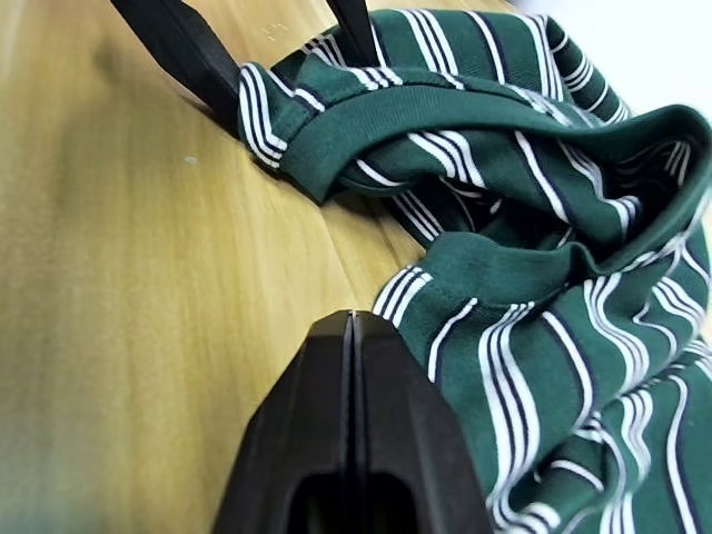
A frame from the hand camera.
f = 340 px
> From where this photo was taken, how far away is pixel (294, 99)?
It's roughly 13.2 centimetres from the lens.
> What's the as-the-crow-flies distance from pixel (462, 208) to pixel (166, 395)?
Somewhere around 13.4 centimetres.
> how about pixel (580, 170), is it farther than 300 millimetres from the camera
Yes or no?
No.
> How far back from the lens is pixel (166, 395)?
It's roughly 8.2 centimetres from the lens.
